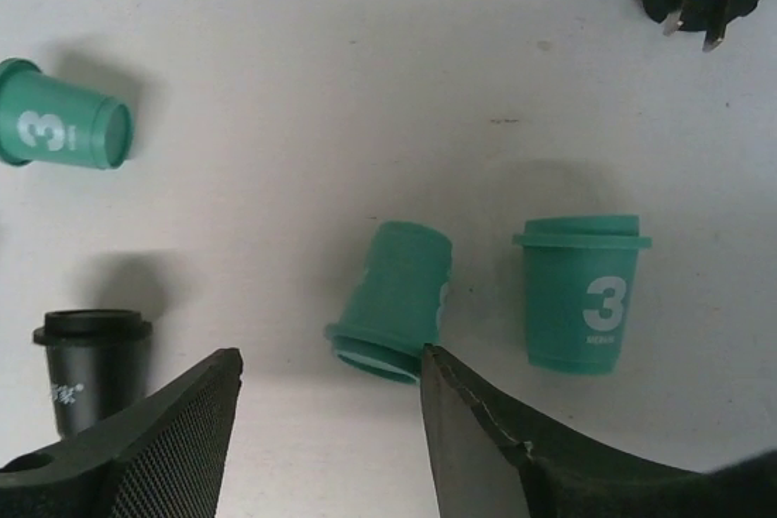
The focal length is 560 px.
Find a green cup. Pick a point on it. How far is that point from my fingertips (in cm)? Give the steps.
Where the fingertips would meet: pixel (308, 365), depth ≈ 14.9 cm
Green cup: pixel (33, 117), depth ≈ 17.9 cm
Forward = object depth - fingertip depth = 17.9 - 14.9 = 3.0 cm
Right of the fingertips ≈ -9.1 cm
Down from the fingertips ≈ -7.7 cm
Distance = sqrt(forward^2 + right^2 + down^2) = sqrt(3.0^2 + (-9.1)^2 + (-7.7)^2) = 12.3 cm
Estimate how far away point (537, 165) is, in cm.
17.9
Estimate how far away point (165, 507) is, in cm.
9.0
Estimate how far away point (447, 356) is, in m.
0.133
